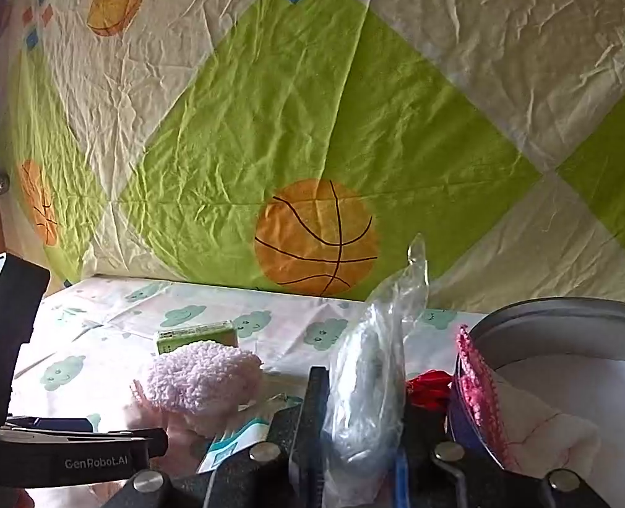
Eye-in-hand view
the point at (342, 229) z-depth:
0.41 metres
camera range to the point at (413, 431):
0.08 metres
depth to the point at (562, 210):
0.34 metres
